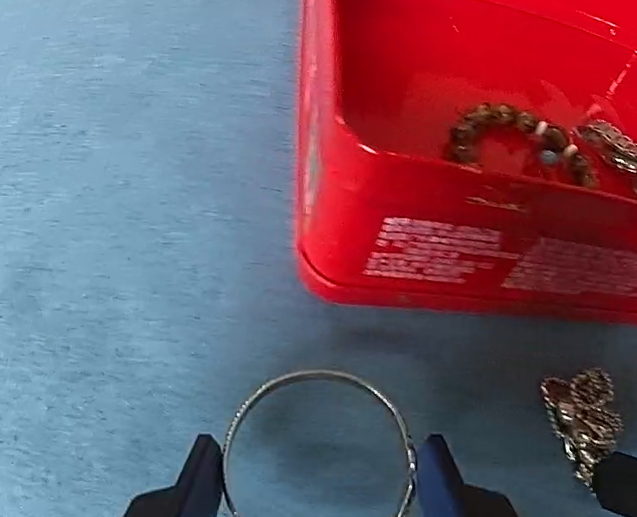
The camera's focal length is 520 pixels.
Tell me the distance from the viewpoint to point column 133, row 399.
(A) 28.3 cm (B) 6.6 cm (C) 58.7 cm (D) 13.7 cm
(D)
Is point column 188, row 429 located more distant from the camera compared to point column 358, row 86?
(A) No (B) Yes
(A)
What's the range from the camera to point column 425, row 239?
(A) 20.1 cm (B) 13.3 cm (C) 8.8 cm
(B)
Given point column 205, row 28 and point column 558, row 317, return the one farther from the camera.
(A) point column 558, row 317 (B) point column 205, row 28
(B)
Estimate the distance from the camera to point column 238, row 506.
(A) 12.5 cm (B) 7.2 cm (C) 38.1 cm (D) 21.8 cm
(A)
